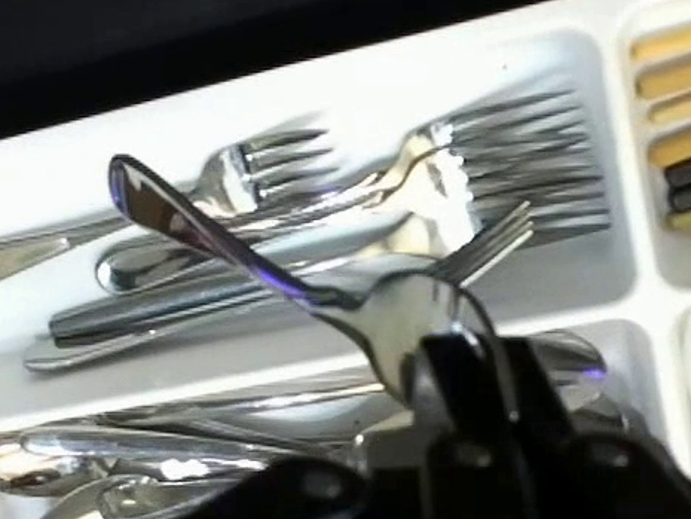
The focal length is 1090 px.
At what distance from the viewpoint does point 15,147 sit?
35.7cm

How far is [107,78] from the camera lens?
0.392 meters

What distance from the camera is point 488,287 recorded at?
1.225ft

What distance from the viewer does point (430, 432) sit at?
0.475 ft

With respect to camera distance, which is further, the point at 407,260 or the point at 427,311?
the point at 407,260

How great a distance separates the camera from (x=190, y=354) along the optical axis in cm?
39.4

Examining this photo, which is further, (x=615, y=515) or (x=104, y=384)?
(x=104, y=384)

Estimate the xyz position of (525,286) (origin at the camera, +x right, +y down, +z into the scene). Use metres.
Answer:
(0.060, 0.009, 0.366)

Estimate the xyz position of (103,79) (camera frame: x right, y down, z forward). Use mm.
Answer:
(-88, -65, 392)

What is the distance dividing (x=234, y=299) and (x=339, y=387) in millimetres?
51

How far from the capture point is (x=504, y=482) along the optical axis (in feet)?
0.406

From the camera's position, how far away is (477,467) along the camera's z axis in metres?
0.126

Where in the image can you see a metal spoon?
(407, 323)

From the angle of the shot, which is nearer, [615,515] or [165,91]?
[615,515]

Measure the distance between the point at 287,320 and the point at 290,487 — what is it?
277 millimetres

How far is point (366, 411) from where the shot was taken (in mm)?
406

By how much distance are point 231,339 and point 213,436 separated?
0.151 ft

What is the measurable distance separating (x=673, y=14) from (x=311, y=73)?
0.363 ft
